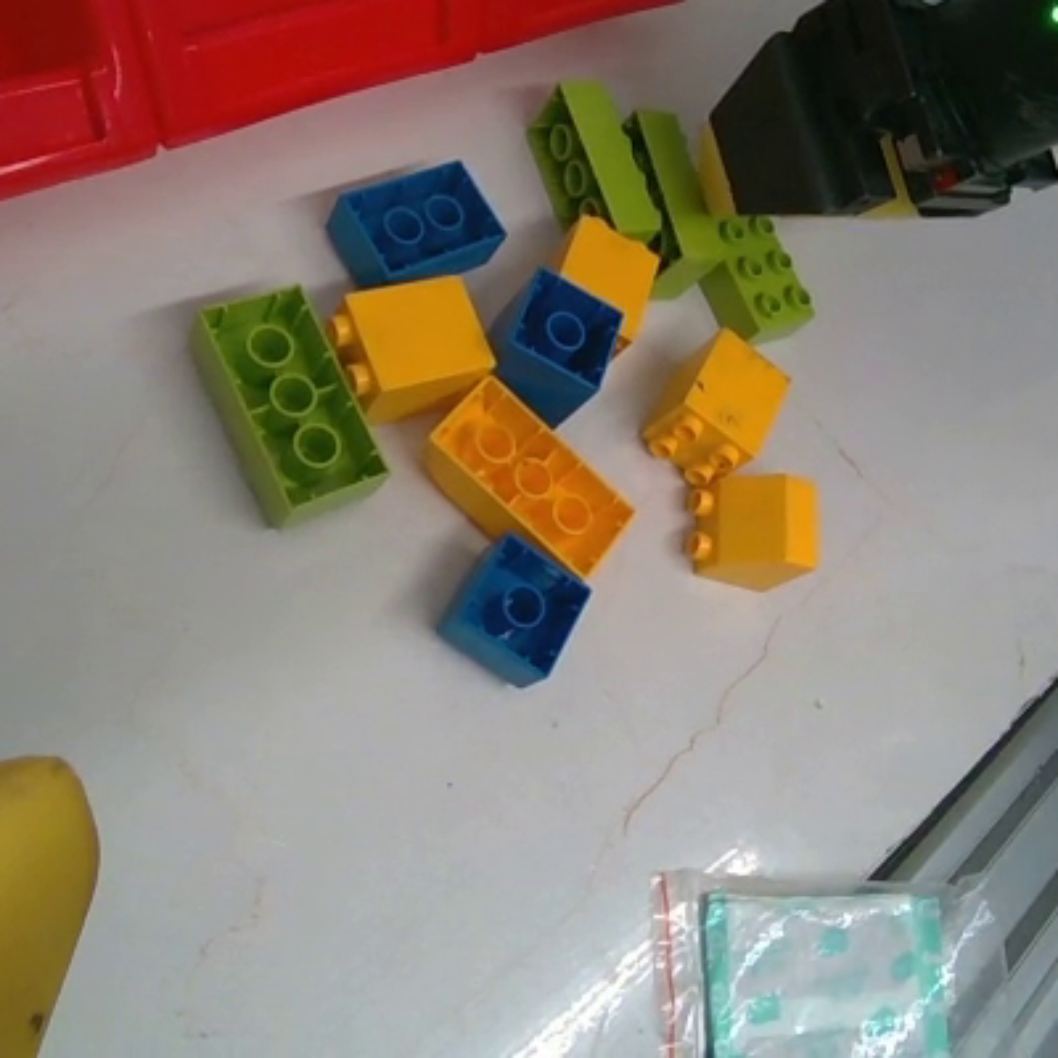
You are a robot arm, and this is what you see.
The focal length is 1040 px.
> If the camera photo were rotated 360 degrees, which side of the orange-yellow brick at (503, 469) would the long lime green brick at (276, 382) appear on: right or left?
Left.
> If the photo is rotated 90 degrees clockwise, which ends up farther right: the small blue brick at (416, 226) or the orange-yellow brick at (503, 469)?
The small blue brick.
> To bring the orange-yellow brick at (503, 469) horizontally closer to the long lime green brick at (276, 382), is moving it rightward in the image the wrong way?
Yes.
